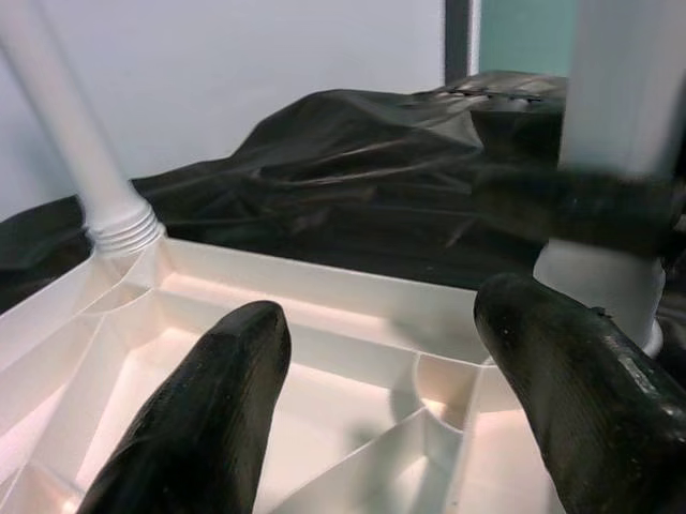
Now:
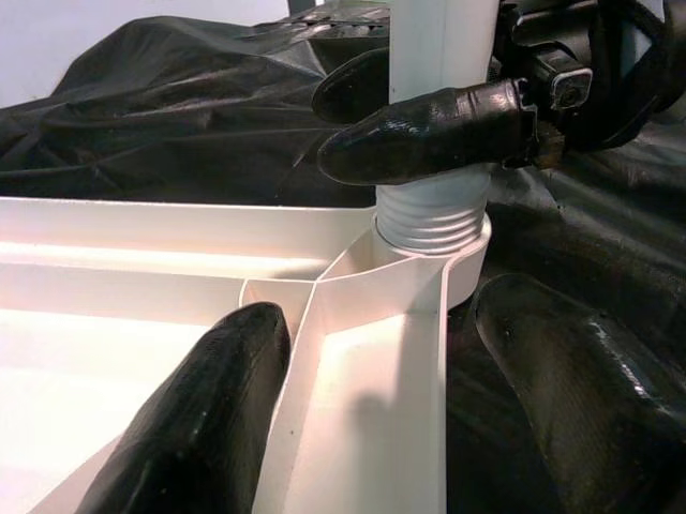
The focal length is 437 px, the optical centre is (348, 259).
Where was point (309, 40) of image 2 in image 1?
[466, 112]
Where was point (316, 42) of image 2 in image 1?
[474, 114]
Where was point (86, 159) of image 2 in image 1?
[271, 218]
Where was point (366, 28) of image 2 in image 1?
[524, 101]
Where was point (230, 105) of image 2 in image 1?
[392, 176]
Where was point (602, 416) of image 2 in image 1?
on the gripper
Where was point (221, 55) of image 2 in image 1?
[385, 126]
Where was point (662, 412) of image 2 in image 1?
on the gripper
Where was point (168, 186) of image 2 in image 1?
[338, 252]
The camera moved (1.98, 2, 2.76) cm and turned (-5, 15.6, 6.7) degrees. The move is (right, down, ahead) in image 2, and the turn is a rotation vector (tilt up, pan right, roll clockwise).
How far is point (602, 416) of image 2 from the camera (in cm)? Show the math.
In image 1: it moves with the camera, so can't triangulate
Depth by eye ≈ 6.2 cm
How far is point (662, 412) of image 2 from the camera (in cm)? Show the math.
In image 1: it moves with the camera, so can't triangulate
Depth by eye ≈ 5.6 cm
